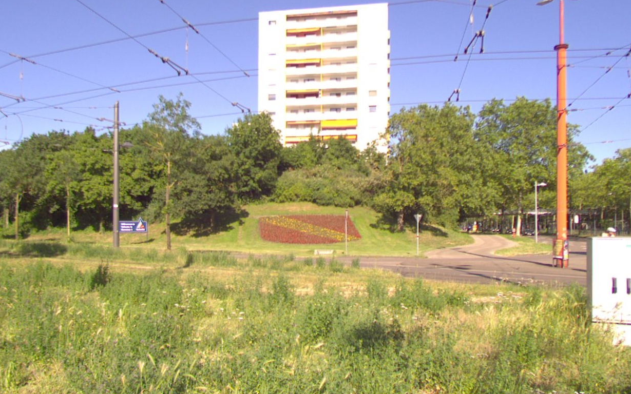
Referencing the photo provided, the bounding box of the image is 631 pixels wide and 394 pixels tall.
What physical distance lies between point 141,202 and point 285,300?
56.9 m

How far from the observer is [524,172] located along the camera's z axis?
230 ft

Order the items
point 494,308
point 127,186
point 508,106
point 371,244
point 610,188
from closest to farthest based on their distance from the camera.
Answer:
point 494,308
point 371,244
point 127,186
point 610,188
point 508,106

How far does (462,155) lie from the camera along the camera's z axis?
73458mm

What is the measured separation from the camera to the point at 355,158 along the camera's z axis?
65397mm

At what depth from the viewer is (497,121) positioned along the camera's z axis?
76718 millimetres

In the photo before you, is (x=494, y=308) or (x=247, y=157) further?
(x=247, y=157)

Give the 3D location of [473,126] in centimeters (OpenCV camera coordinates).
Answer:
(2248, -979, 7533)

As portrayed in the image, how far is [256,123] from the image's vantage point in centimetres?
5280

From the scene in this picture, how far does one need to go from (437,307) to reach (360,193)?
4548 centimetres

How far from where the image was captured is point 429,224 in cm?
5781

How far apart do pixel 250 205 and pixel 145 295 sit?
46.4 metres

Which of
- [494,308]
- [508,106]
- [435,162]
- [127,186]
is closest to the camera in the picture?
[494,308]

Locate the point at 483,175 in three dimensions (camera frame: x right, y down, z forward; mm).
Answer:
(22856, -2785, 71391)

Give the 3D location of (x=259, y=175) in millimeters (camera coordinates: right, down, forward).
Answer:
(-5788, -2176, 52655)

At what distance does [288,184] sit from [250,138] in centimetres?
624

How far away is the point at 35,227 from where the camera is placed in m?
64.3

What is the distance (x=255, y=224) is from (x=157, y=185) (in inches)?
534

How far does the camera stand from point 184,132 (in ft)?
87.5

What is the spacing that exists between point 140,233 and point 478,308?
40.2 metres

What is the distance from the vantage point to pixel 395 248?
43.2 meters

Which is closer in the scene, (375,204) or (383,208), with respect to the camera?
(375,204)

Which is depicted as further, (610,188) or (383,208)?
(610,188)
